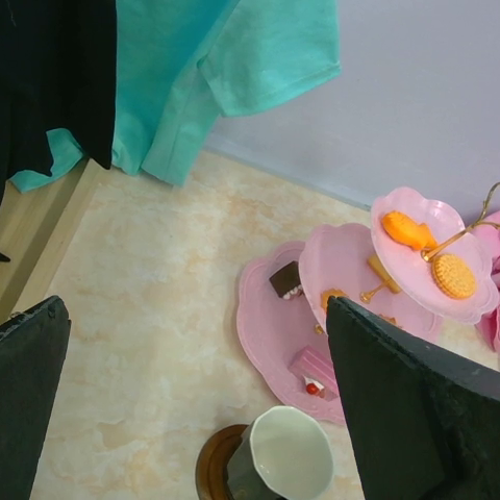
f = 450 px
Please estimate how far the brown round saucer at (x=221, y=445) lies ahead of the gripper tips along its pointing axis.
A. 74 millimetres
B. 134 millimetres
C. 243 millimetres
A

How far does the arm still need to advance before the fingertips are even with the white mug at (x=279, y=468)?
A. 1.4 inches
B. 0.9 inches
A

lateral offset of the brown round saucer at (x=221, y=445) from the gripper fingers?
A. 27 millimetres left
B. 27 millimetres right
B

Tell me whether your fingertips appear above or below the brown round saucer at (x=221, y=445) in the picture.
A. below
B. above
B

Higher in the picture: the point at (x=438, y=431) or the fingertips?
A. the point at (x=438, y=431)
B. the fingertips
B

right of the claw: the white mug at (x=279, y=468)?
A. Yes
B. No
A

